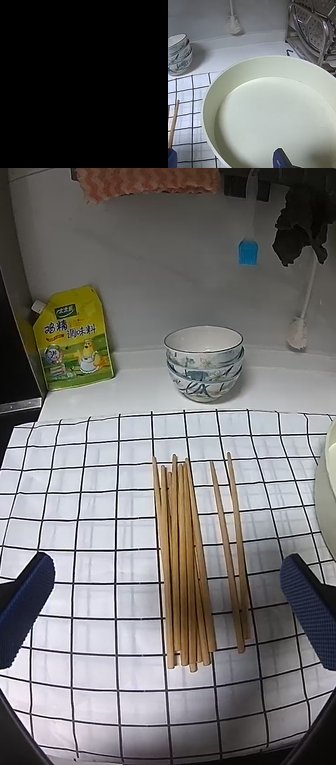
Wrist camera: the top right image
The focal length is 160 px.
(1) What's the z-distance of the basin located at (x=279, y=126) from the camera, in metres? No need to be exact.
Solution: approximately 0.30 m
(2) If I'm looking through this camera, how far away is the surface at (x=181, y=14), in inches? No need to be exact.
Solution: approximately 18 in
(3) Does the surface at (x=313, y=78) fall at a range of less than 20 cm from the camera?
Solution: no
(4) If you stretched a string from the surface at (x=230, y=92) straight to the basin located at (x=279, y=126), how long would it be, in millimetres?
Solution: approximately 132 mm
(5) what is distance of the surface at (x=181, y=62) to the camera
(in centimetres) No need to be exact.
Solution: approximately 41 cm
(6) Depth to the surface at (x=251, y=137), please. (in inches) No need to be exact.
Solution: approximately 11 in
